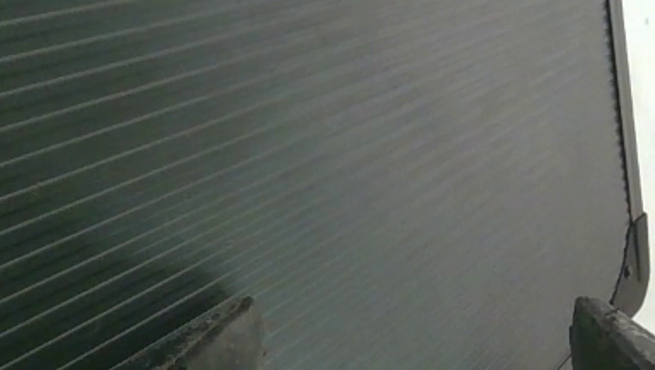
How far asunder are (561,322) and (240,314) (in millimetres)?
174

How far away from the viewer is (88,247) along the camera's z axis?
0.130 m

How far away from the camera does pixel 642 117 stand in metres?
0.545

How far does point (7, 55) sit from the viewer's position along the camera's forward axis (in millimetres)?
120

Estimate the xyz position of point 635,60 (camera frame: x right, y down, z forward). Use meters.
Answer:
(0.228, -0.092, 0.527)

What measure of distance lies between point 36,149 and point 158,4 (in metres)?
0.035

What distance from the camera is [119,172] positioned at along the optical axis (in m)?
0.133

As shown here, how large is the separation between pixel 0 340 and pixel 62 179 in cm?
2.7

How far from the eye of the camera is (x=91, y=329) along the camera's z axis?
13.3 centimetres

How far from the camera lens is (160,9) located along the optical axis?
0.140 metres

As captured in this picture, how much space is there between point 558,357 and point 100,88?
21.2 cm

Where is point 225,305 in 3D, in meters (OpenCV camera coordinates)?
(-0.019, 0.023, 0.144)

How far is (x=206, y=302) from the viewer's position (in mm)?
159

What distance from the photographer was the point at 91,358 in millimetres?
133

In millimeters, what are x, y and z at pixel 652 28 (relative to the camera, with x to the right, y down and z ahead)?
(252, -122, 551)

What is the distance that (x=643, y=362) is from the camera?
99mm
